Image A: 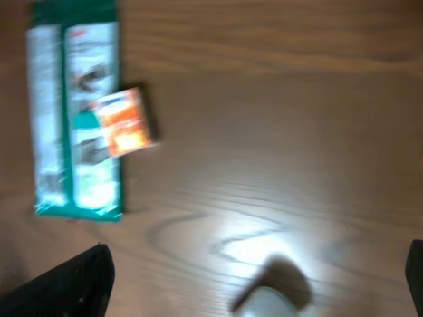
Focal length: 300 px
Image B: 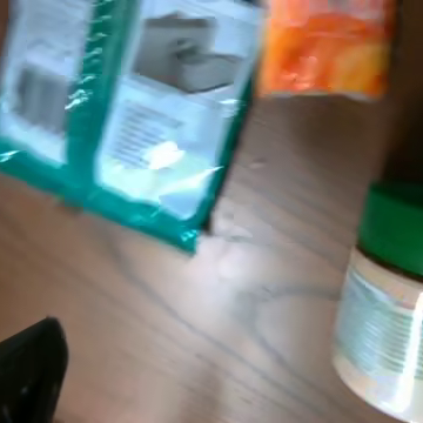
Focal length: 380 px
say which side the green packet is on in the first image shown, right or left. left
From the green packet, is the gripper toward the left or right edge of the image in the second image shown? right
